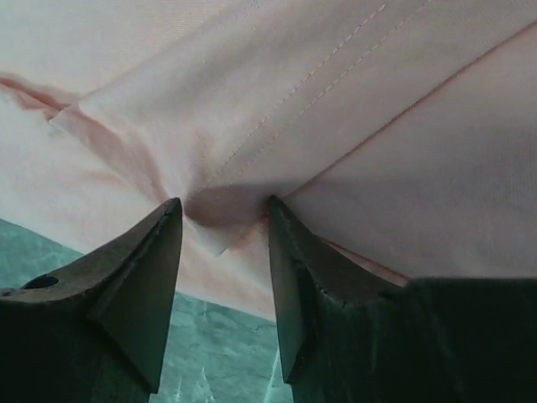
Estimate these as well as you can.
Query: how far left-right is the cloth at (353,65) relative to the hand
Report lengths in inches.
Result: Right: 1.5 inches.
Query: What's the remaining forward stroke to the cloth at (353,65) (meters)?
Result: ~0.016 meters.
